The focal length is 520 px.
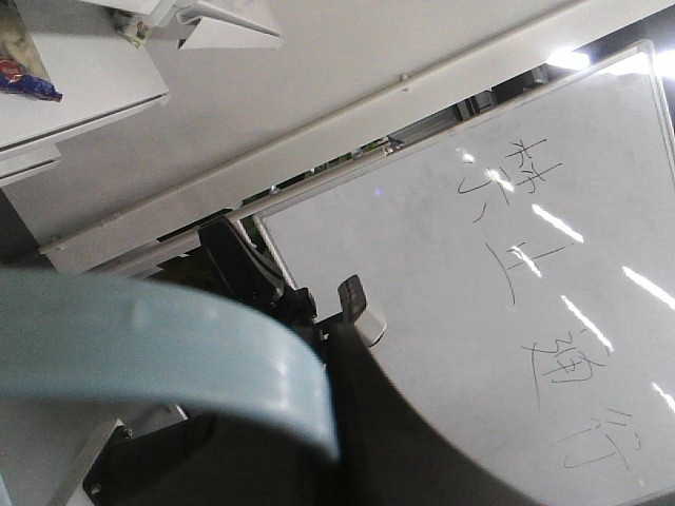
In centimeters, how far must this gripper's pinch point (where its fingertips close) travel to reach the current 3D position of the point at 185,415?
42.4

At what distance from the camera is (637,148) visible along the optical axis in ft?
3.600

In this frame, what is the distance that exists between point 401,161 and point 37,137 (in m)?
0.699

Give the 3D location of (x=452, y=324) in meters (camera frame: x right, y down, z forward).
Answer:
(0.304, 0.225, 1.241)

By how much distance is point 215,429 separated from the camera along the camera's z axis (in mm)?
431

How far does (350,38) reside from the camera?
130.2cm

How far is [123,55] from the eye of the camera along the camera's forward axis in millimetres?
1058

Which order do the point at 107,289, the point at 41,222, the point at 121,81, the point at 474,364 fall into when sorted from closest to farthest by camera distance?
the point at 107,289, the point at 121,81, the point at 474,364, the point at 41,222

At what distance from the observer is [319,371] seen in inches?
3.82

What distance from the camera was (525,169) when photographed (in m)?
1.120

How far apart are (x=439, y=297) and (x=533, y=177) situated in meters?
0.339

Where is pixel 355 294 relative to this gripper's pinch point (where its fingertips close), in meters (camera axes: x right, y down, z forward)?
(0.025, 0.022, 0.295)

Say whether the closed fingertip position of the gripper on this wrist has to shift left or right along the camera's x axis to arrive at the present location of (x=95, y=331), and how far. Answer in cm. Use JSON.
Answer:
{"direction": "left", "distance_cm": 2.6}

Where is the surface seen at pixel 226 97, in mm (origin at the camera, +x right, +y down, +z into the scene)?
(-255, -343, 1351)

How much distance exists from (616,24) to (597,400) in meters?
0.942

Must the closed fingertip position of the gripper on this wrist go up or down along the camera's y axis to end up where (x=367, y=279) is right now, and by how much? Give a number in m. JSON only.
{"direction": "down", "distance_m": 0.086}

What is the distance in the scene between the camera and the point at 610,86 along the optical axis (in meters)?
1.059

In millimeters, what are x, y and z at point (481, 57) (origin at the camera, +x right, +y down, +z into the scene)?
(403, -445, 1350)

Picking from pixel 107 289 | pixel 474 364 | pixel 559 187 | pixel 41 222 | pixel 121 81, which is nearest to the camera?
pixel 107 289

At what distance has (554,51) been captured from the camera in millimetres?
1344

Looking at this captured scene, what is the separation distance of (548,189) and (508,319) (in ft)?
1.055

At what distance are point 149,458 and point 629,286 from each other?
1138 mm

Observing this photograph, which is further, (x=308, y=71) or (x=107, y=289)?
(x=308, y=71)

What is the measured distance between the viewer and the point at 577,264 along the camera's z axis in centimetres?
118.6

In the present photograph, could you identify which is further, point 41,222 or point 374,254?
point 41,222

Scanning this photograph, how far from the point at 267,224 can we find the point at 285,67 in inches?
16.85

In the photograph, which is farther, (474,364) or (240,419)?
(474,364)
